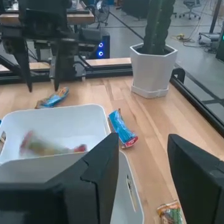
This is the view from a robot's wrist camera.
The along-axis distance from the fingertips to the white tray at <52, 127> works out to 30.9 cm.
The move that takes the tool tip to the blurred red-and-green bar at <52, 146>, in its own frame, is 16.8 cm to the left, 17.4 cm down and 29.2 cm forward.
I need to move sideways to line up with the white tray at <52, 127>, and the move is 16.9 cm to the left.
